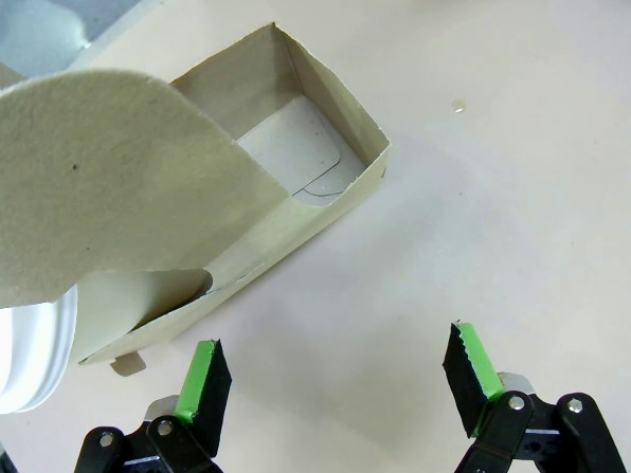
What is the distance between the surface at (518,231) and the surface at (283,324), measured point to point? 0.165 m.
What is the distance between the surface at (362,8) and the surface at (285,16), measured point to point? 0.059 m.
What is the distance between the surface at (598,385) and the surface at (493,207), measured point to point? 0.155 m.
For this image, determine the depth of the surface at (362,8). 0.252 m.
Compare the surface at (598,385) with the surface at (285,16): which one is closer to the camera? The surface at (598,385).
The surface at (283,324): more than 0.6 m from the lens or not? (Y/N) N.
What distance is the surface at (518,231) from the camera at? 0.226 m.
